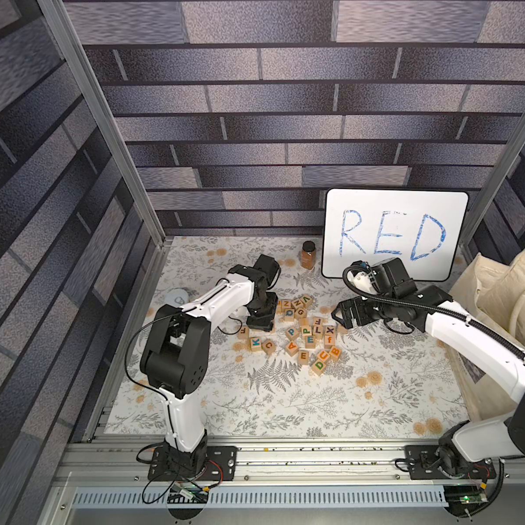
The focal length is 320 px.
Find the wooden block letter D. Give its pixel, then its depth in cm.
(318, 367), 88.2 cm
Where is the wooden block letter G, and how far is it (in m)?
(268, 346), 0.921 m
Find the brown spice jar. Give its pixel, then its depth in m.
(309, 254), 1.079 m
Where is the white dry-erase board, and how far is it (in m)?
(424, 228), 0.966 m
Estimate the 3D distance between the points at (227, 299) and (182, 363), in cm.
14.3
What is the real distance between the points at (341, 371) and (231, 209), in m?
0.689
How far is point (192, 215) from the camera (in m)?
1.197
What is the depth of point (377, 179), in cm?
109.4
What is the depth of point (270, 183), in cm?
109.5
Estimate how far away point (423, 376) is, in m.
0.890
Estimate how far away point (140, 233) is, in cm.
114.3
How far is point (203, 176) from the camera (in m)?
1.071
